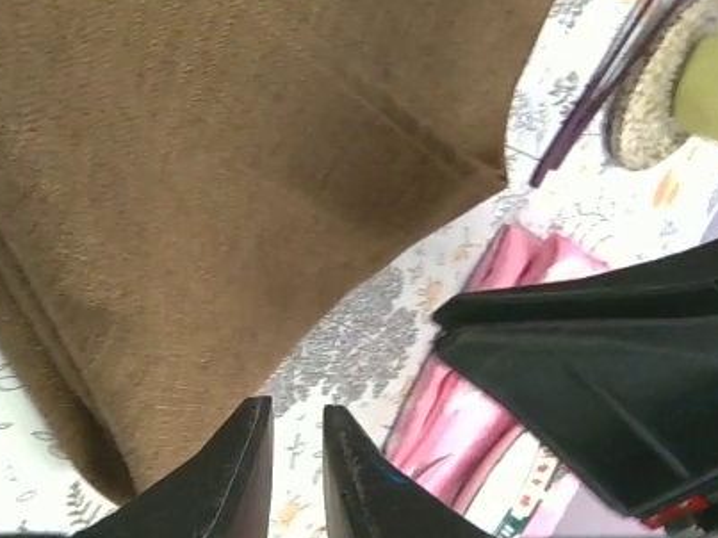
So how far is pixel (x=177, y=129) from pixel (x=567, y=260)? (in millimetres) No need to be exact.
268 mm
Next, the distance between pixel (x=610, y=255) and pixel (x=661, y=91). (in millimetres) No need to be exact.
138 mm
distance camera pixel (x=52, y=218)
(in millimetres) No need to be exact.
164 mm
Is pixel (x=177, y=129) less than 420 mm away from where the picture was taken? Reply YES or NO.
YES
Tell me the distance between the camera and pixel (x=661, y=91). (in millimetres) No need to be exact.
480 mm
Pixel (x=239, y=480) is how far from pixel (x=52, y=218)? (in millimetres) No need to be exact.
100 mm
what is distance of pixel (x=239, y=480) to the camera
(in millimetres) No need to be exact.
95 mm
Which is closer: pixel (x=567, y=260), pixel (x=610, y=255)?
Pixel (x=567, y=260)
